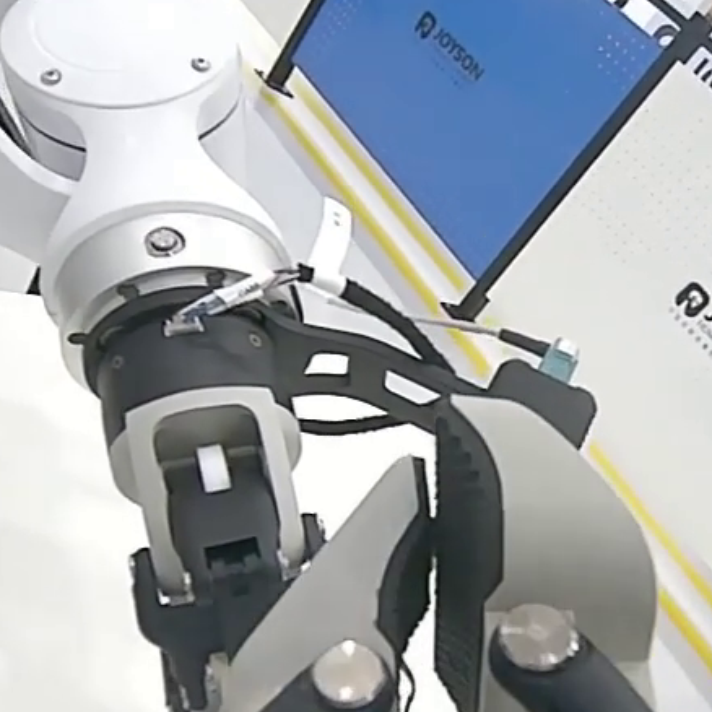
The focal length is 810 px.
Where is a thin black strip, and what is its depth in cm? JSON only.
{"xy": [691, 34], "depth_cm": 152.7}
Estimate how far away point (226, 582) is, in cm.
22.7
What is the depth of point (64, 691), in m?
0.355
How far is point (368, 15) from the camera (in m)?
1.928
